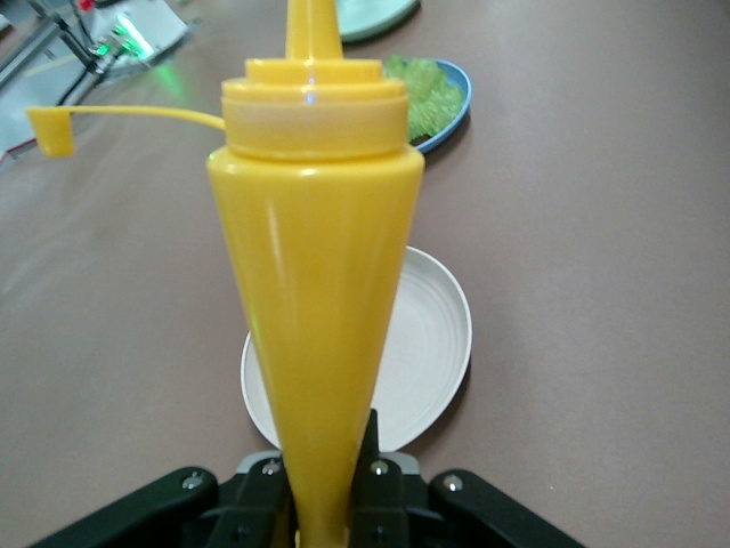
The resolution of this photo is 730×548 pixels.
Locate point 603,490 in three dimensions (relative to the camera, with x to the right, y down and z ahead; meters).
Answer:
(0.145, 0.132, 0.269)

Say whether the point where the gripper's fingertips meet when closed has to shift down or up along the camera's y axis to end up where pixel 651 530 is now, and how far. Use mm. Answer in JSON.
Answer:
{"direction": "down", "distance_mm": 86}

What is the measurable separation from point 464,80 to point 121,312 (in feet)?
1.588

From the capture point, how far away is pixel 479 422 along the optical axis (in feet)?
1.034

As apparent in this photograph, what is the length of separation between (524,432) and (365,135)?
28.9 cm

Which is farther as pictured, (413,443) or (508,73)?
(508,73)

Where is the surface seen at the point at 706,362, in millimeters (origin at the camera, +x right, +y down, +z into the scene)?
(227, 58, 292)

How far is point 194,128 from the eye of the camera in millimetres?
716

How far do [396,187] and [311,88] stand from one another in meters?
0.020

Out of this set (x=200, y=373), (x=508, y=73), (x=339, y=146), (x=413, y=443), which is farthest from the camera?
(x=508, y=73)

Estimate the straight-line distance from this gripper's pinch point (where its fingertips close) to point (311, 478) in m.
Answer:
0.060

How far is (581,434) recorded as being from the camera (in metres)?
0.291

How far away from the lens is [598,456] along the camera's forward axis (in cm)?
28.0

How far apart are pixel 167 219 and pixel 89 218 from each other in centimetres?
16.1

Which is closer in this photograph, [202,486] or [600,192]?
[202,486]

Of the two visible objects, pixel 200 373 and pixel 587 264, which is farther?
pixel 200 373

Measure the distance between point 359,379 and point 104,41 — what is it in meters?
1.153

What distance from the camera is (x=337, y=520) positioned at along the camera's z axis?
0.371ft

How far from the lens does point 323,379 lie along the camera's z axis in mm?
80

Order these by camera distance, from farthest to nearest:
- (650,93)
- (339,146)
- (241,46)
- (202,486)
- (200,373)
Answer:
(241,46)
(650,93)
(200,373)
(202,486)
(339,146)

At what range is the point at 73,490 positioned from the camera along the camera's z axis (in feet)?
1.275

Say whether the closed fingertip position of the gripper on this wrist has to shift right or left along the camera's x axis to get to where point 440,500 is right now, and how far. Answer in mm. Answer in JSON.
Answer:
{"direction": "right", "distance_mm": 28}

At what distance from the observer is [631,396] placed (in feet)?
0.967

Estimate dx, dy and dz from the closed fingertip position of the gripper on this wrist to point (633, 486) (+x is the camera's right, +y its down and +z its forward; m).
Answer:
(0.172, 0.069, 0.102)

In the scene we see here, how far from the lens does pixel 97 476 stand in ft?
1.278

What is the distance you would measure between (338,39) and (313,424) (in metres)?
0.072

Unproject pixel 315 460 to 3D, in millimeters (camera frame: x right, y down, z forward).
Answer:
(-12, 42, 100)
